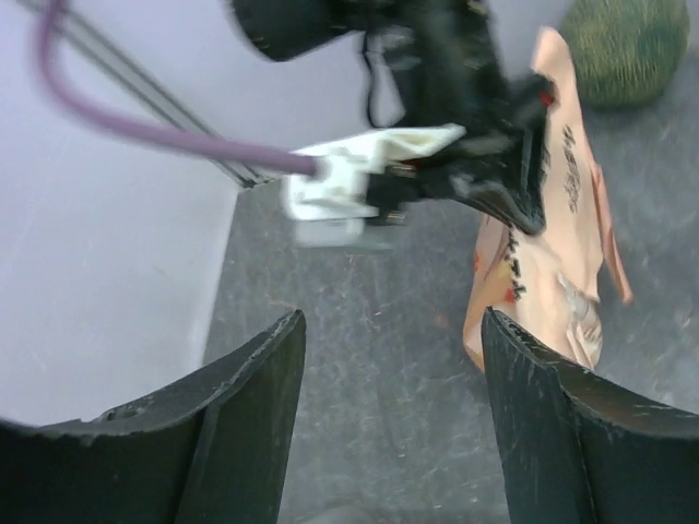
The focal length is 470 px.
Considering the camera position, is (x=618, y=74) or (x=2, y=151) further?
(x=2, y=151)

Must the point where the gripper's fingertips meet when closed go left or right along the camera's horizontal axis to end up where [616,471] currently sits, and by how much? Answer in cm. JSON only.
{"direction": "right", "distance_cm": 1.9}

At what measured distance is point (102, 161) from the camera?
23.35 inches

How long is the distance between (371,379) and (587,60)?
0.38 metres

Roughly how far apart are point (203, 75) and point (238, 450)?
0.64 m

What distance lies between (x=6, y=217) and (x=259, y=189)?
32.2 centimetres

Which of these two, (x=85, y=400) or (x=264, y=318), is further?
(x=264, y=318)

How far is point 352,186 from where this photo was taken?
17.7cm

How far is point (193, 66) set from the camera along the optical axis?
623mm

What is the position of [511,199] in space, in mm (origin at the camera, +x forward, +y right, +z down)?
(264, 94, -36)

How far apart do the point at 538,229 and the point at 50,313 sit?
482 mm

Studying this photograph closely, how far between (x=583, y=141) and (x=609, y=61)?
133 millimetres

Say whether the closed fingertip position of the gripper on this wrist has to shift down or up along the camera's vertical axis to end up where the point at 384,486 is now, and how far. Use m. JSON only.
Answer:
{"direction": "down", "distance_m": 0.190}

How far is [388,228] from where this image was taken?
0.19 m

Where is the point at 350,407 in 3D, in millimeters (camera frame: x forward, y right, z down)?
(491, 2, 151)

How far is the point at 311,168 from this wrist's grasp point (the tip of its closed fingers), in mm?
73

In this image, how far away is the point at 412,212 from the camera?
0.56 metres

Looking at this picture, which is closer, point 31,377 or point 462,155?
point 462,155

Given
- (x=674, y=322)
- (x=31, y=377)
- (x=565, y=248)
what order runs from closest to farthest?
(x=565, y=248) → (x=674, y=322) → (x=31, y=377)

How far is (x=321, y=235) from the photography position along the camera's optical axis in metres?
0.19

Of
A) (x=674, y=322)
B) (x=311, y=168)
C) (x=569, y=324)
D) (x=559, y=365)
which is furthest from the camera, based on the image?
(x=674, y=322)

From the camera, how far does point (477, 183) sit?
0.23m

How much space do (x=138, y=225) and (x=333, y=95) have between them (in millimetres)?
305

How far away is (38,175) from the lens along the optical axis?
52.9 centimetres

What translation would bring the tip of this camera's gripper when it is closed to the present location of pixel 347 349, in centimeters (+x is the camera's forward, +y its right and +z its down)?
(37.6, -1.5, 7.8)

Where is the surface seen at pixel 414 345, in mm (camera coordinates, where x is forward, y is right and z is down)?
(483, 68, 86)

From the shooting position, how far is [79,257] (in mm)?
548
